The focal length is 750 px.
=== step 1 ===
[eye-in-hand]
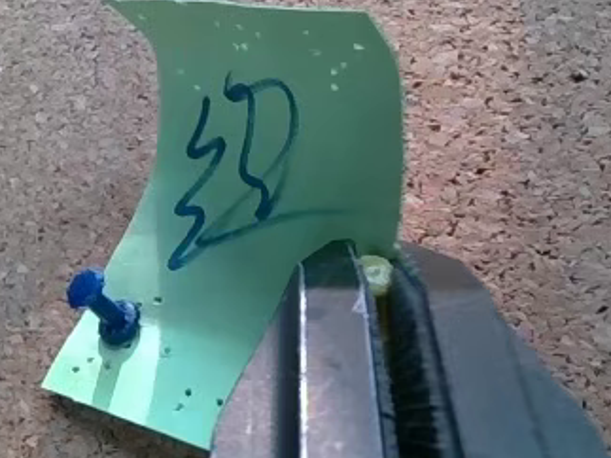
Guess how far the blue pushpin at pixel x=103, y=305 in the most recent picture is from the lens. Approx. 4.4in.
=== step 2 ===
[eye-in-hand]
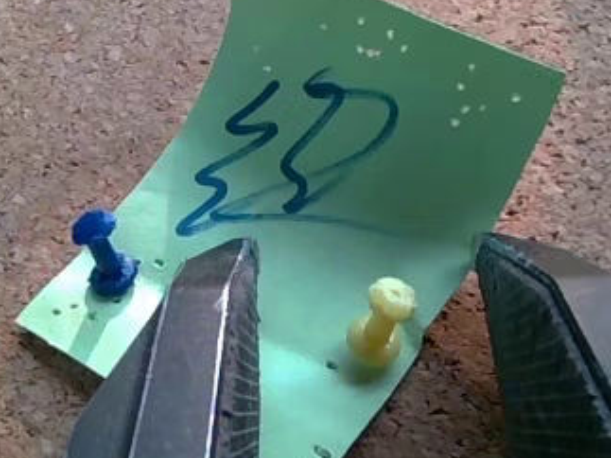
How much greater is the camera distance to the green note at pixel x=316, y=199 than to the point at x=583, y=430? Approx. 2.1in.
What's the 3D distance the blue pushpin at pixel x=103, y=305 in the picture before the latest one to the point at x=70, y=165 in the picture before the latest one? Approx. 1.5in.
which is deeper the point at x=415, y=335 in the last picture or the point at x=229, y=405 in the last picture The point at x=415, y=335 in the last picture.
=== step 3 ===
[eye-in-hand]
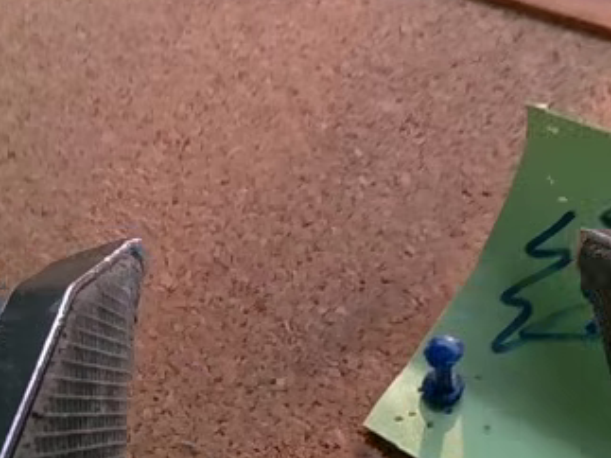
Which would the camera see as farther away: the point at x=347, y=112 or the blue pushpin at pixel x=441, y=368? The point at x=347, y=112.
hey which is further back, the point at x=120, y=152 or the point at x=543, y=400 The point at x=120, y=152.
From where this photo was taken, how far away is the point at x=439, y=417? Approx. 5.2in.
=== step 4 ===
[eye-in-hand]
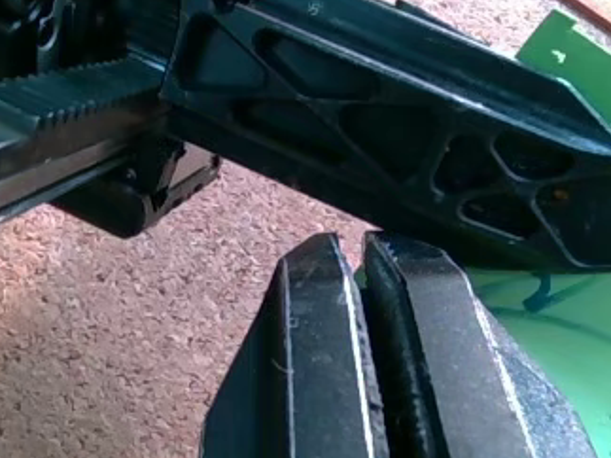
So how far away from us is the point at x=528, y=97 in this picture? Approx. 4.0in.
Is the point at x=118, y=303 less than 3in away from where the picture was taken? No.
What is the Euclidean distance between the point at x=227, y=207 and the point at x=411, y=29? Approx. 3.6in.
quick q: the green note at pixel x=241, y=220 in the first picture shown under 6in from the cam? Yes.
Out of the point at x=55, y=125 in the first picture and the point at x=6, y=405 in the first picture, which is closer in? The point at x=6, y=405 in the first picture.
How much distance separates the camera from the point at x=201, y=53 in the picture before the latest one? Approx. 7.9in.
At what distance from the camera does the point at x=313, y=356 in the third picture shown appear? Approx. 5.6in.
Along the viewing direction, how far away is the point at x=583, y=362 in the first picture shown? Approx. 3.9in.
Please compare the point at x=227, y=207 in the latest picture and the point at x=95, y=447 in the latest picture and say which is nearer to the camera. The point at x=95, y=447 in the latest picture.
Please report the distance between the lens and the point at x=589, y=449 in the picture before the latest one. Approx. 4.9in.
